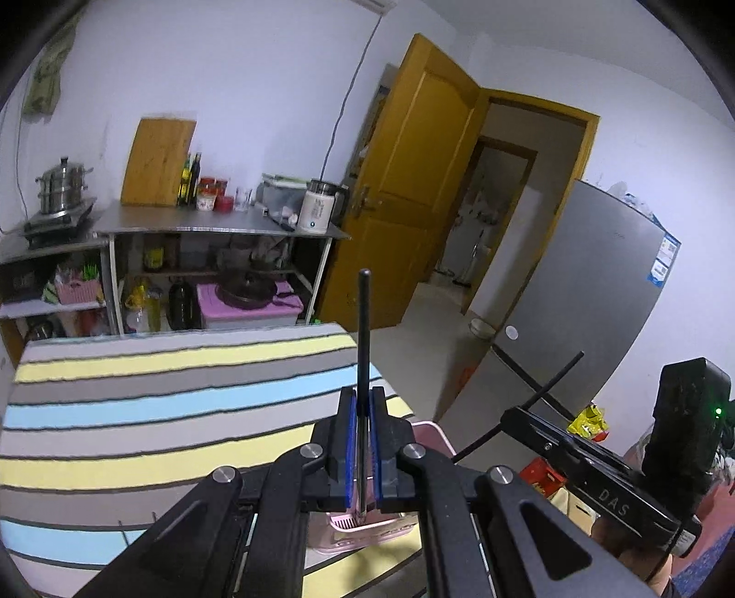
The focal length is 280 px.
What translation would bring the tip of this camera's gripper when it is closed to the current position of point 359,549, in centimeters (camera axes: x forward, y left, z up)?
(13.6, 0.5, -24.9)

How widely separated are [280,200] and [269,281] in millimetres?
415

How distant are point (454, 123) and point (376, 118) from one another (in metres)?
0.483

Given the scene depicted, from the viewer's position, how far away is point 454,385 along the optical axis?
1859 mm

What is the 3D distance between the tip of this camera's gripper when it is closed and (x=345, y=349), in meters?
0.492

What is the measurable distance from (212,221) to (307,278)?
65.0 cm

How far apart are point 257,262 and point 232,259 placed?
0.142m

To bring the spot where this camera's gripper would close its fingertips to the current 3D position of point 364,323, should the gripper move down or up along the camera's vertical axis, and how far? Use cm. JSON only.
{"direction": "up", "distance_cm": 3.4}

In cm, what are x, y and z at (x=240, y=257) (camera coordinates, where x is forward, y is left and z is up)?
(138.4, 66.2, 34.0)

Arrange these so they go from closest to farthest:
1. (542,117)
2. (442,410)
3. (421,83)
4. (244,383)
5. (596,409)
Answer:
(244,383) < (596,409) < (421,83) < (442,410) < (542,117)

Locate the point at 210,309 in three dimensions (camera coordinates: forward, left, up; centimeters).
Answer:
(116.7, 70.8, 5.4)

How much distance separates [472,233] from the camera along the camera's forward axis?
362.7 centimetres

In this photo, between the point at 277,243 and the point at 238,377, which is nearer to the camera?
the point at 238,377

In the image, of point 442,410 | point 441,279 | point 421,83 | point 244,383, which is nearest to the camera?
point 244,383

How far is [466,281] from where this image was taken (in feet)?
12.340

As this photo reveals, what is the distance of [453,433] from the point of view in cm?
126.6

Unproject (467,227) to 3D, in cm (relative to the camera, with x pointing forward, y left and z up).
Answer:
(352.9, -141.4, 129.0)

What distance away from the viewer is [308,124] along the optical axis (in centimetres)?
127.8

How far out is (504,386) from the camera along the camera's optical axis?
1.052 meters

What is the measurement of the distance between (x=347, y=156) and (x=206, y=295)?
1.164m

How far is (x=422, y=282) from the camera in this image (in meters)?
3.401

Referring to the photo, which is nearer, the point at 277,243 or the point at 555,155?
the point at 277,243

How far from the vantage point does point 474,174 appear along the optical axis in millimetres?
2983

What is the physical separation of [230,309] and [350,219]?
2.499ft

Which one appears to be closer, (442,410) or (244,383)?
(244,383)

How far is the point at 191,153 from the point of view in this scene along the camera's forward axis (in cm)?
102.1

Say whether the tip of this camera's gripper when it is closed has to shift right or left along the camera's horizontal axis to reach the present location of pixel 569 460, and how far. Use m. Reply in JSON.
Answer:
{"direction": "right", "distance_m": 0.105}
